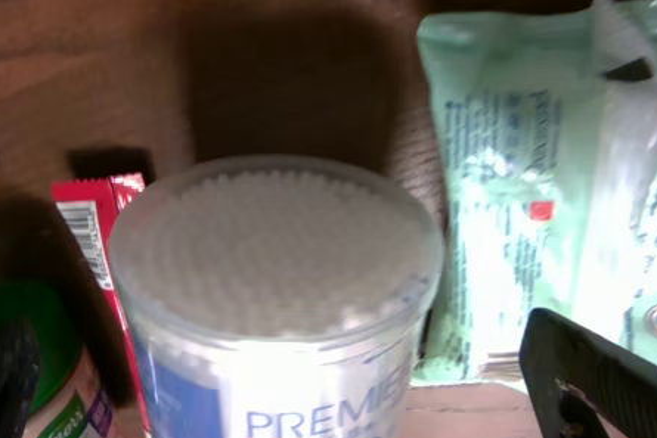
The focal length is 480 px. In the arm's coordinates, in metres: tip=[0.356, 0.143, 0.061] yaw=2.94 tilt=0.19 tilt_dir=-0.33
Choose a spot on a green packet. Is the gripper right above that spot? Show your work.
Green packet: at (552, 89)
Spot straight below the gripper: (270, 356)
Gap right in the image ≈ 0.056 m
Gap up in the image ≈ 0.047 m
Image right, in the arm's axes = (cos(yaw), sin(yaw)) = (cos(2.94), sin(2.94)) = (-0.980, 0.200)
Image up, in the arm's axes = (-sin(yaw), cos(yaw)) = (-0.200, -0.980)
Move = gap right × image right + gap up × image up = 0.056 × (-0.980, 0.200) + 0.047 × (-0.200, -0.980) = (-0.064, -0.035) m
Target = tip + move = (0.356, 0.143) + (-0.064, -0.035) = (0.292, 0.108) m
Length of the move = √((-0.064)² + (-0.035)²) = 0.073 m
Lined up (within 0.02 m)? 0.073 ≥ 0.02, so no
